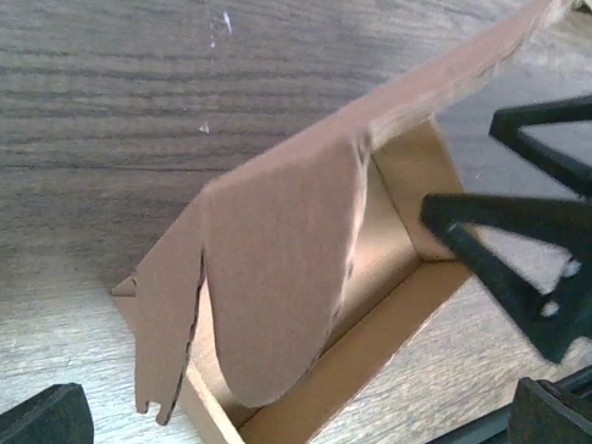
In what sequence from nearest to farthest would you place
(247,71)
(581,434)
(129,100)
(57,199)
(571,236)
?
(581,434)
(571,236)
(57,199)
(129,100)
(247,71)

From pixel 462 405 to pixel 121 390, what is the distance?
227mm

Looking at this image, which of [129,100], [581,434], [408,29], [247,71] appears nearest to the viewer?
[581,434]

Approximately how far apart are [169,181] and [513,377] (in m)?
0.29

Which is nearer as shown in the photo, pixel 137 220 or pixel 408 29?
pixel 137 220

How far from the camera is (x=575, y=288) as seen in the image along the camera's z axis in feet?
0.53

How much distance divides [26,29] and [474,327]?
1.044 ft

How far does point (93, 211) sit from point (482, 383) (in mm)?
281

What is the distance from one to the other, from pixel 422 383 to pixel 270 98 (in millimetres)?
201

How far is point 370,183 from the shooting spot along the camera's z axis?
11.86 inches

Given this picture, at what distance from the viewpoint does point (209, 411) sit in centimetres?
17.6

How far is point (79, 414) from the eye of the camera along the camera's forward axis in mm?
89

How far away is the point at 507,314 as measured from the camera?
0.19 metres

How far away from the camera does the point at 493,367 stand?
343 mm

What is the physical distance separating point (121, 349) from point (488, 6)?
382mm

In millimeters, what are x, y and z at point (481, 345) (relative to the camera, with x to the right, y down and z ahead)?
(133, 89, 339)

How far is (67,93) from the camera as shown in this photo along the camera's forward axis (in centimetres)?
21.5

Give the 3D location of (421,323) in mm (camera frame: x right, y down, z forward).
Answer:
(66, 53, 248)

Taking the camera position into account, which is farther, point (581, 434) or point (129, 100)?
point (129, 100)

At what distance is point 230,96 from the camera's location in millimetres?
258

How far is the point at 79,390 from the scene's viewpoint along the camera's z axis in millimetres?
90

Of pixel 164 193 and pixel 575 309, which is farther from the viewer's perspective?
pixel 164 193

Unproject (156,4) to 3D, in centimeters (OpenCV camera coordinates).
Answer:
(-7.0, -11.0, 24.3)
